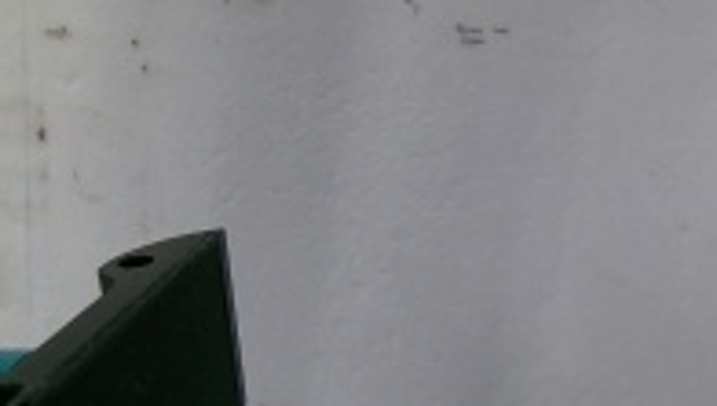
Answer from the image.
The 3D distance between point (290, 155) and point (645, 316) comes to 5 in.
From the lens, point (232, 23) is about 10 in away.
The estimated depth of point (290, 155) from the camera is 10 in.
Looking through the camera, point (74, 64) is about 11 in away.
